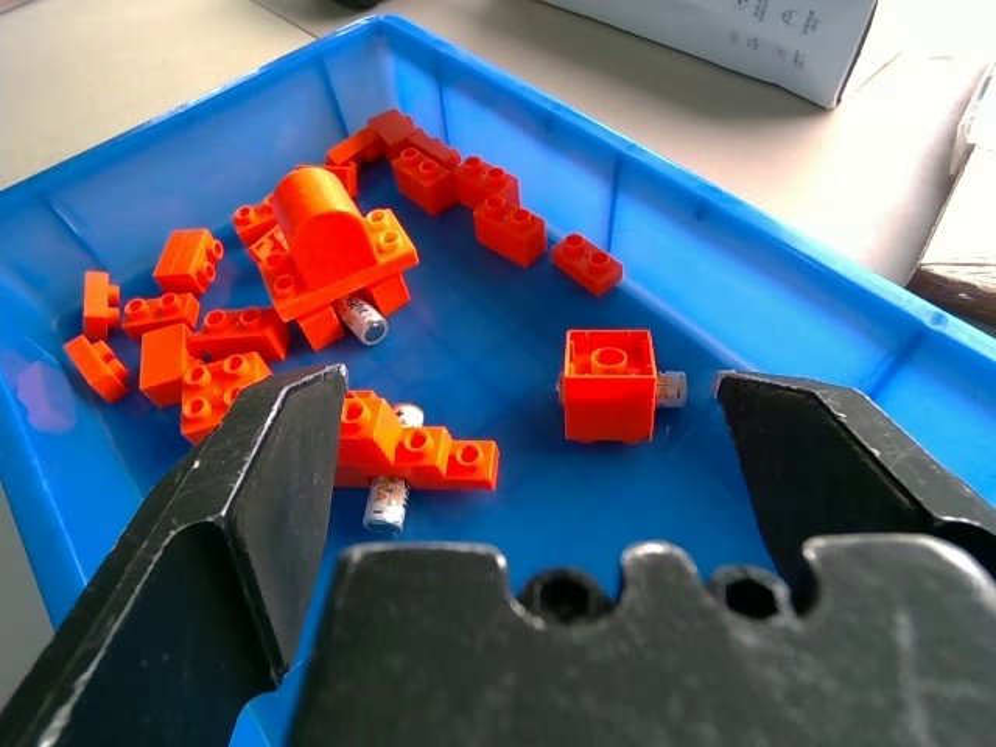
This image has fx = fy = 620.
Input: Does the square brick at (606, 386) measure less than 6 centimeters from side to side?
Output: Yes
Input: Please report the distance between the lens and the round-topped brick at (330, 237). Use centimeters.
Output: Around 22.6 centimeters
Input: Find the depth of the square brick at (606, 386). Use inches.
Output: Around 7.4 inches
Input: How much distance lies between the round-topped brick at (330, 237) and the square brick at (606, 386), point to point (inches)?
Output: Around 4.5 inches
